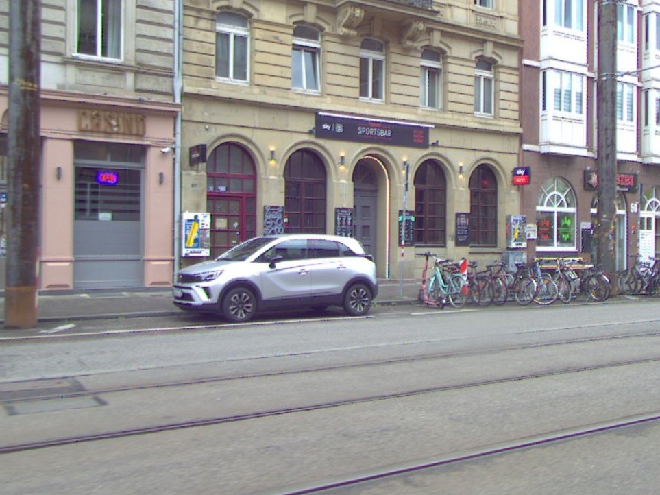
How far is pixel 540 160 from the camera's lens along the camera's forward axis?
908 inches

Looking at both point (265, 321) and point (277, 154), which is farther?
point (277, 154)

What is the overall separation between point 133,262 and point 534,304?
362 inches

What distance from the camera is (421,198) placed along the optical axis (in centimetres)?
2089

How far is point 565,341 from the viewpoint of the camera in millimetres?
8240

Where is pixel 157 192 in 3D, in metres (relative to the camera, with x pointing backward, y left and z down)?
(-16.05, 4.15, -1.28)

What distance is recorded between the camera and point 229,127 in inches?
675

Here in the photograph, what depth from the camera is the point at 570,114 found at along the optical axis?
23239mm

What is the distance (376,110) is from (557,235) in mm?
8526

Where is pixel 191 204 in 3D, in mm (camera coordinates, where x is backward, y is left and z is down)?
(-16174, 3353, -998)

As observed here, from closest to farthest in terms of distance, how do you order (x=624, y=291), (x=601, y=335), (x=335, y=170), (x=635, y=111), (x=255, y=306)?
(x=601, y=335) < (x=255, y=306) < (x=624, y=291) < (x=335, y=170) < (x=635, y=111)

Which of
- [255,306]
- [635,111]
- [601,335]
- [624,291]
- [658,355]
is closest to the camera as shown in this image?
[658,355]

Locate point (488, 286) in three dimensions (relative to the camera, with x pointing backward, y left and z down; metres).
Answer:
(-15.66, -3.62, 0.87)

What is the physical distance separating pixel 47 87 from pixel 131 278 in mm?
4518

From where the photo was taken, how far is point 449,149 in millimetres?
21020

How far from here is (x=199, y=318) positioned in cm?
1058

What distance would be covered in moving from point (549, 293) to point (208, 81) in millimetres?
9497

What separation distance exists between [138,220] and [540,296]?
940 centimetres

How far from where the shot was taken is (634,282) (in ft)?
64.2

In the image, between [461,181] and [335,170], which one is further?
[461,181]

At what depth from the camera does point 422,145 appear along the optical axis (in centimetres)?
2051

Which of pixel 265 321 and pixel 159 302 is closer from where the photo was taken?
pixel 265 321

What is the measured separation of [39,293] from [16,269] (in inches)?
92.8
